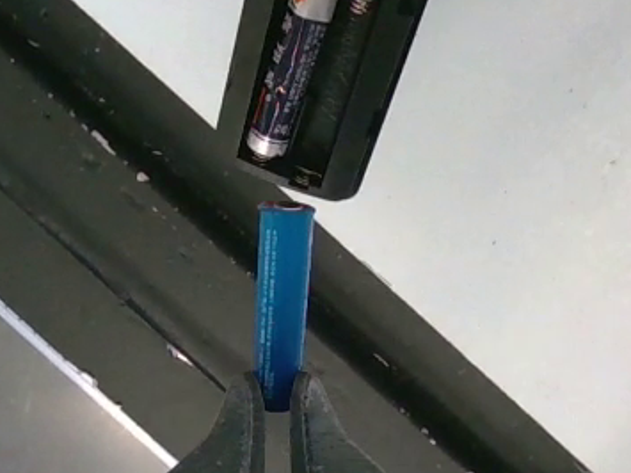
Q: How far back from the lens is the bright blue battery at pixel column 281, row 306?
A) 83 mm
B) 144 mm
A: B
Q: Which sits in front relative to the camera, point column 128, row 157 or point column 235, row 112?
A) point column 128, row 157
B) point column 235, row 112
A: B
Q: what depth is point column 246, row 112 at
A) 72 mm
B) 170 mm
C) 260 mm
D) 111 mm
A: B
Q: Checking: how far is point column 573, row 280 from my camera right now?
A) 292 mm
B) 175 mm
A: A
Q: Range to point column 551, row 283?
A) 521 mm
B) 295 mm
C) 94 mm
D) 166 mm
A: B
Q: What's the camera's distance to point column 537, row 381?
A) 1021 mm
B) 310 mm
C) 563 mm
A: B
